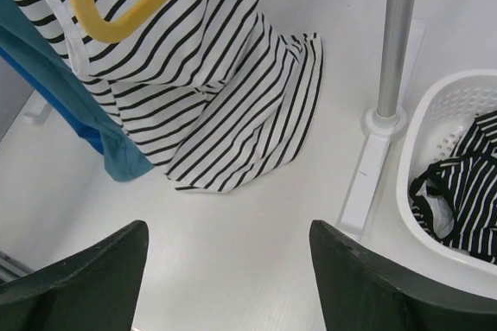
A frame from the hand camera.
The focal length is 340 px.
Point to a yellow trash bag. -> This photo doesn't show any yellow trash bag.
Is the darker striped garment at [470, 199] leftward or rightward of the gripper? -> Right!
